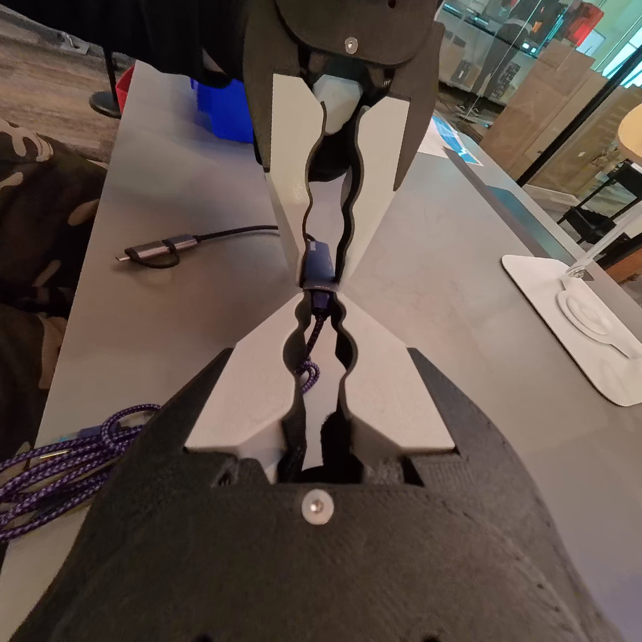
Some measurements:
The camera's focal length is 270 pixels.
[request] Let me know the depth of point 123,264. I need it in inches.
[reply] 8.1 inches
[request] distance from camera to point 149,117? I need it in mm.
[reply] 322 millimetres
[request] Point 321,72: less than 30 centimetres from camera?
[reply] yes
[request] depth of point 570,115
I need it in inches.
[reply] 96.2 inches
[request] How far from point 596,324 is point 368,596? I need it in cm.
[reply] 47.7 centimetres
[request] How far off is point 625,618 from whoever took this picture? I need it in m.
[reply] 0.174 metres
